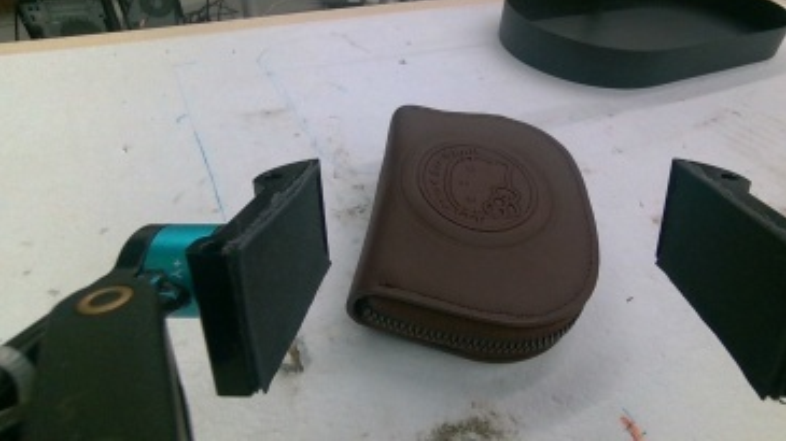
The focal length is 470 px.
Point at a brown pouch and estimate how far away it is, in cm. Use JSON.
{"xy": [476, 276], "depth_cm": 15.6}
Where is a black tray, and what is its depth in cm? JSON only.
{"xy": [632, 29], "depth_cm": 44.4}
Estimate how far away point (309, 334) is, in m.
0.166
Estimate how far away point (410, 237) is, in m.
0.162
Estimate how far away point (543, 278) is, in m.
0.159
